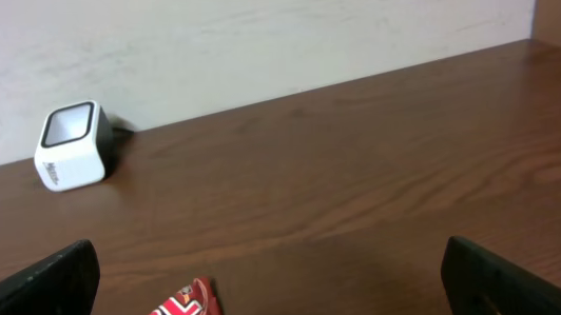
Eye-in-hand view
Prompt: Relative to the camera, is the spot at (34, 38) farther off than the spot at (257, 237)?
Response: yes

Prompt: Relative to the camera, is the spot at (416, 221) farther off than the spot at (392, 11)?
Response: no

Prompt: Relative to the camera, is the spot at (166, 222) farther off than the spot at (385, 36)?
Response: no

